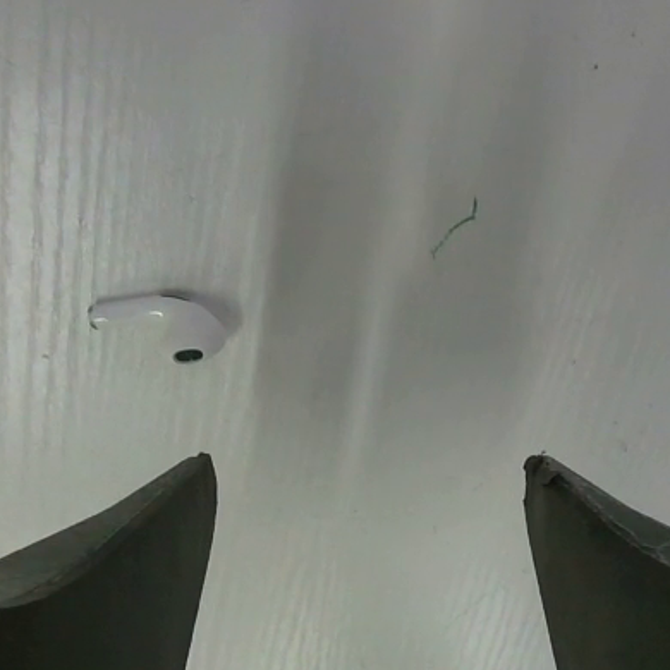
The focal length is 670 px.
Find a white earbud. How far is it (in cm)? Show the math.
Location: (196, 335)
Edge pixels: (108, 300), (221, 346)
Span in pixels = √((221 - 108)² + (346 - 300)²) = 122 px
Actual span ≈ 2.9 cm
Depth = focal length · actual span / span in pixels = 670 · 2.9 / 122 = 15.9 cm
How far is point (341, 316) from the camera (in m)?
0.171
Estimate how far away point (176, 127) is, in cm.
14.7
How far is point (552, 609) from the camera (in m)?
0.128
